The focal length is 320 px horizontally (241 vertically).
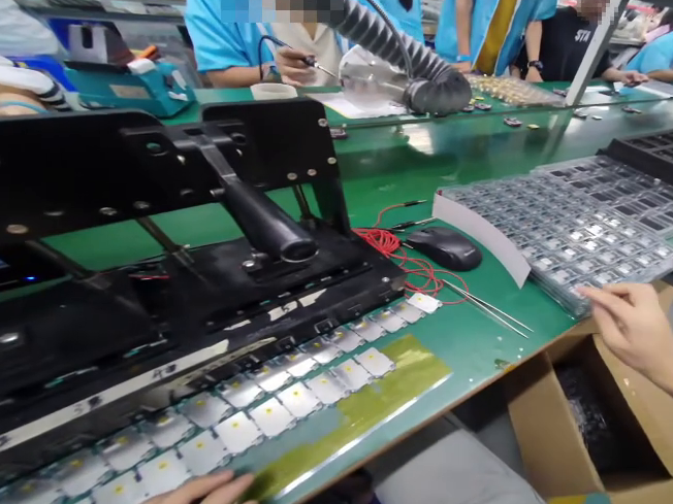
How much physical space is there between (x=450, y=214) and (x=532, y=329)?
0.777ft

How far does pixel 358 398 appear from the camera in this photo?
0.949 feet

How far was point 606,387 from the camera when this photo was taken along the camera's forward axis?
717 millimetres

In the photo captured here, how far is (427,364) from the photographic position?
11.68 inches

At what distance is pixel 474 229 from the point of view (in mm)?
407

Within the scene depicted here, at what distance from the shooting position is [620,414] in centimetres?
65.7

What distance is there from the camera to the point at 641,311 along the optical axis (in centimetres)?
22.8

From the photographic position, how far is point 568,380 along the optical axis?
765 mm

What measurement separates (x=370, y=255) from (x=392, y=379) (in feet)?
0.527

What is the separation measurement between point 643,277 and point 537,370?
421 millimetres

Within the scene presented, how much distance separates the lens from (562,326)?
297 millimetres

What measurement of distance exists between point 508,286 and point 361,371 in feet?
0.674

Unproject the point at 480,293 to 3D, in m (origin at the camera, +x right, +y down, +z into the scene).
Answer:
(0.164, 0.067, 0.360)

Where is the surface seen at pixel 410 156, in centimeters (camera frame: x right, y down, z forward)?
(17.2, -31.2, 79.8)

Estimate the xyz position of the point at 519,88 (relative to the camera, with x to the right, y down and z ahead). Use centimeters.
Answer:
(56.7, -72.7, 94.1)

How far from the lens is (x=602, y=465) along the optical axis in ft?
2.044

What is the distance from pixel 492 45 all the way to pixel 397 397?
1.673 meters
